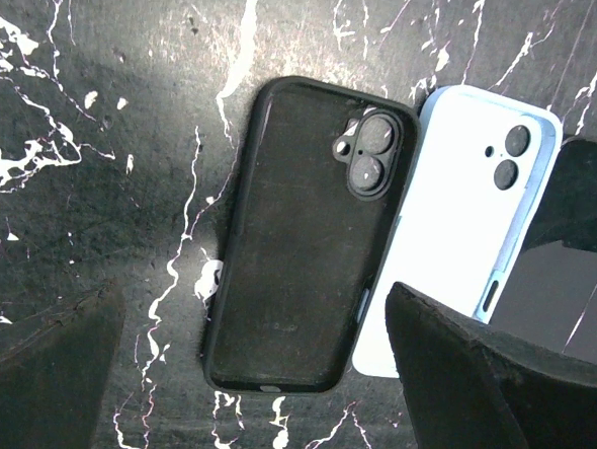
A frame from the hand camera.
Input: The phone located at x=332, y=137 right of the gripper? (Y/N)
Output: Y.
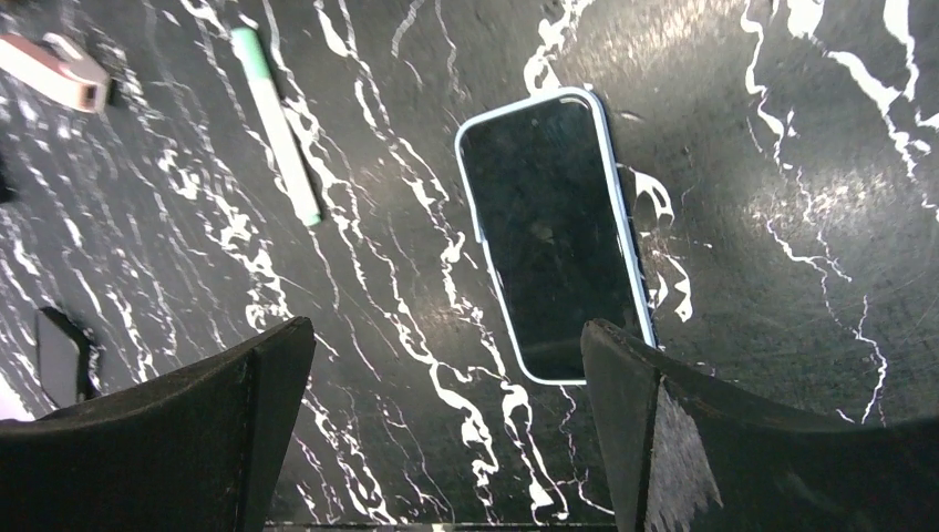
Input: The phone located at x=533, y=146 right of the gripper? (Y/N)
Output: Y.
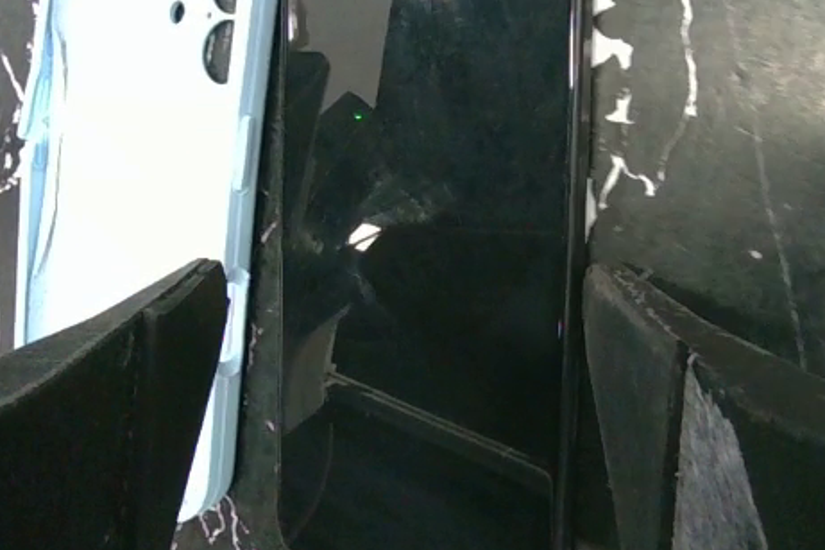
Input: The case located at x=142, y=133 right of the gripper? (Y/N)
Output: N.
